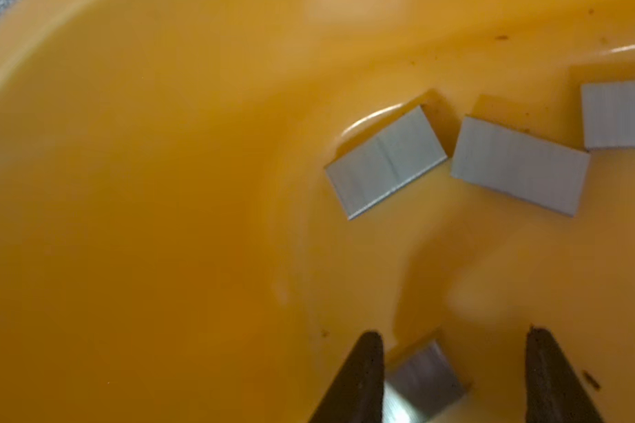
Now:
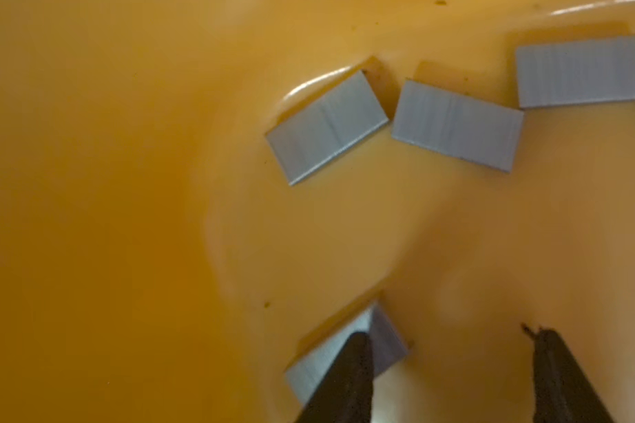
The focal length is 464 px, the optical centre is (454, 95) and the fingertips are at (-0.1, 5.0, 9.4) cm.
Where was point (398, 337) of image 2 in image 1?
[455, 377]
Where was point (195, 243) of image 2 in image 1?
[258, 274]
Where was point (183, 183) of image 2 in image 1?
[247, 216]
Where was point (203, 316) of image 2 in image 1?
[265, 345]
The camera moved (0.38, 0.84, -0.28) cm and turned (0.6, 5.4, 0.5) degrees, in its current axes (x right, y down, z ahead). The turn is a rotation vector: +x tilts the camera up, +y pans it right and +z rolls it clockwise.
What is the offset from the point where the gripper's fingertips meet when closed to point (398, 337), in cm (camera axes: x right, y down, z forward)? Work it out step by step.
In image 1: (455, 377)
Lens distortion: small
Corrected for the turn = (455, 377) rotated by (-0.6, -5.4, -0.5) degrees = (414, 385)
Parallax in y = 385 - 337 = 48 px
Pixels from centre = 385 - 95 = 290 px
Depth = (focal length × move down - pixels from centre × move ahead) / parallax = (464 × 0.84 - 290 × (-0.28)) / 48 = (389.76 - (-81.2)) / 48 = 470.96 / 48 = 9.8 cm
Right of the camera ≈ -1.2 cm
Down from the camera ≈ 4.8 cm
Offset = (right, down, depth) - fingertips = (-1.2, 4.8, 9.8) - (-0.1, 5.0, 9.4) = (-1.1, -0.2, 0.4) cm
Between the fingers? yes
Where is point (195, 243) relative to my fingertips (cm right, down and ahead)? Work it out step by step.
In image 1: (258, 274)
Lens distortion: small
Corrected for the turn = (258, 274) rotated by (-0.6, -5.4, -0.5) degrees = (205, 290)
Parallax in y = 290 - 243 = 47 px
Pixels from centre = 290 - 95 = 195 px
Depth = (focal length × move down - pixels from centre × move ahead) / parallax = (464 × 0.84 - 195 × (-0.28)) / 47 = (389.76 - (-54.6)) / 47 = 444.36 / 47 = 9.5 cm
Right of the camera ≈ -5.3 cm
Down from the camera ≈ 2.8 cm
Offset = (right, down, depth) - fingertips = (-5.3, 2.8, 9.5) - (-0.1, 5.0, 9.4) = (-5.2, -2.2, 0.1) cm
Between the fingers? no
